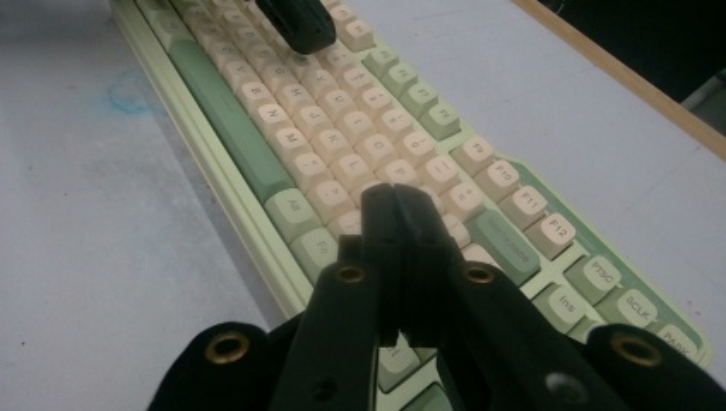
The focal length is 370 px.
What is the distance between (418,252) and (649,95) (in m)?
0.459

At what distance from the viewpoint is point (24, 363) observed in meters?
0.134

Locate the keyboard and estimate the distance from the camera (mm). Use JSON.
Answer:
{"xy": [343, 110], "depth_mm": 204}

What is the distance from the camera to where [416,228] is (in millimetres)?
88

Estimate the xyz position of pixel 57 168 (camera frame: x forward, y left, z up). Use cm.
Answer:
(17.9, 14.8, 1.8)

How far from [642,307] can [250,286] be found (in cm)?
17.3

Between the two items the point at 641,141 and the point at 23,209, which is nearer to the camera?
the point at 23,209

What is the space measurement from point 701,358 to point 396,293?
6.78 inches

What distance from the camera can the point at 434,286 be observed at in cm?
8.1

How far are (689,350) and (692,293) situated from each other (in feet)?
0.321

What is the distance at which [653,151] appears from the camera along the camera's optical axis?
0.309 metres

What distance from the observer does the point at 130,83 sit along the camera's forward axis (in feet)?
0.726

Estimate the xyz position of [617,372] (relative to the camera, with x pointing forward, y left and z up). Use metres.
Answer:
(0.055, -0.038, -0.025)

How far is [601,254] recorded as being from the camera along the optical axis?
18.6 centimetres

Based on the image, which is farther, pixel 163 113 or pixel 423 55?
pixel 423 55

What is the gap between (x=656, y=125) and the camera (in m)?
0.333

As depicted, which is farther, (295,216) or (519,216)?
(519,216)

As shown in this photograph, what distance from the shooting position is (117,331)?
0.146 m
